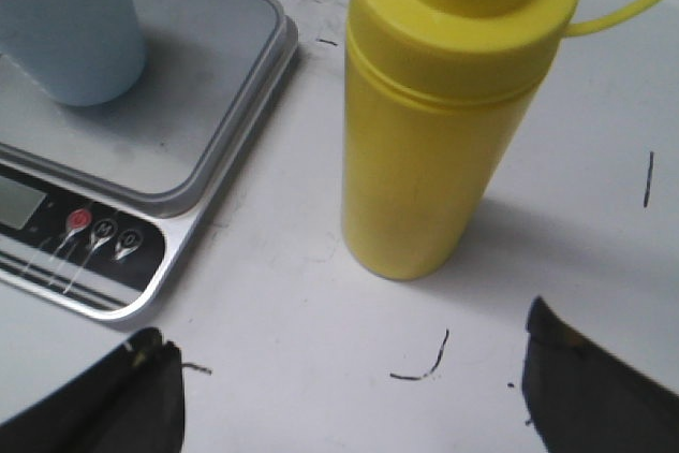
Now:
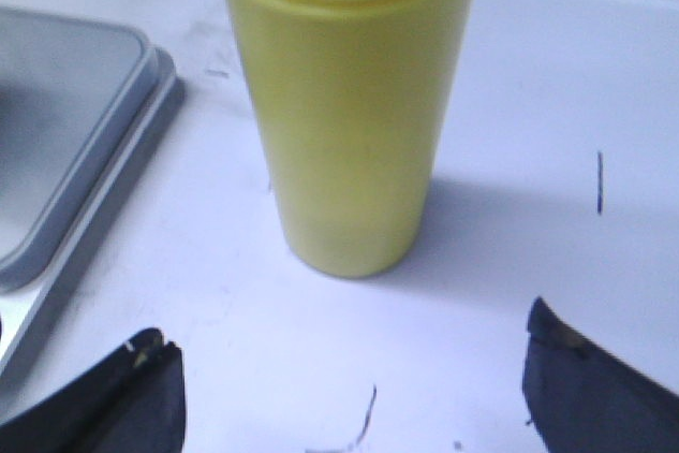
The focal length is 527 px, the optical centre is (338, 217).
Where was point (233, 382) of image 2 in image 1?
[337, 311]
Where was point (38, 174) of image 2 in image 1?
[196, 122]
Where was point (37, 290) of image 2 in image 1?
[192, 219]
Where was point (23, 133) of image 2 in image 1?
[182, 84]
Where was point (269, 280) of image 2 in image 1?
hidden
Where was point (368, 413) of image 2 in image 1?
[441, 350]
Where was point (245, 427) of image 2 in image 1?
[345, 347]
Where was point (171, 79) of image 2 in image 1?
[294, 47]
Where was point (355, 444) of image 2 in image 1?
[429, 373]
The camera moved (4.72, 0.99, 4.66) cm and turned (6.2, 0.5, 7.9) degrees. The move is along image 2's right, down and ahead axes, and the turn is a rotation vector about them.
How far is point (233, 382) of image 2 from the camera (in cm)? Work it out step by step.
Match in image 1: (337, 311)
Lens distortion: small
With the camera's turn undone = (337, 311) rotated by (-6.2, -0.5, -7.9) degrees = (350, 371)
Disparity in x = 350 - 233 = 117 px
Pixels from centre = 350 - 338 = 12 px
Depth = (focal length * move right - pixels from centre * move ahead) / disparity = (527 * 4.72 - 12 * 4.66) / 117 = (2487.44 - 55.92) / 117 = 2431.52 / 117 = 20.8 cm
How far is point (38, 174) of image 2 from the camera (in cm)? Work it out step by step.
Match in image 1: (196, 122)
Lens distortion: small
With the camera's turn undone = (196, 122) rotated by (-6.2, -0.5, -7.9) degrees = (185, 200)
Disparity in x = 185 - 38 = 147 px
Pixels from centre = 185 - 338 = -153 px
Depth = (focal length * move right - pixels from centre * move ahead) / disparity = (527 * 4.72 - (-153) * 4.66) / 147 = (2487.44 - (-712.98)) / 147 = 3200.42 / 147 = 21.8 cm
